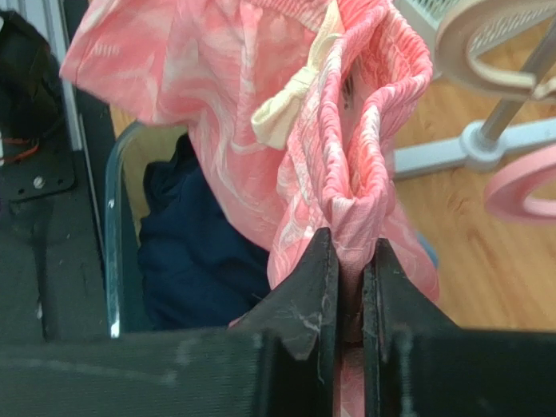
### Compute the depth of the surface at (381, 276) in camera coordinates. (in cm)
10.5 centimetres

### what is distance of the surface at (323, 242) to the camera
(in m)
0.119 metres

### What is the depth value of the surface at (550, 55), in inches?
16.7 inches

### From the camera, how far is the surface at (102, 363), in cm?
3.6 centimetres

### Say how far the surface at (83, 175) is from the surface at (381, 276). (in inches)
22.6 inches

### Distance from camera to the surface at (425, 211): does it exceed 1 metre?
no

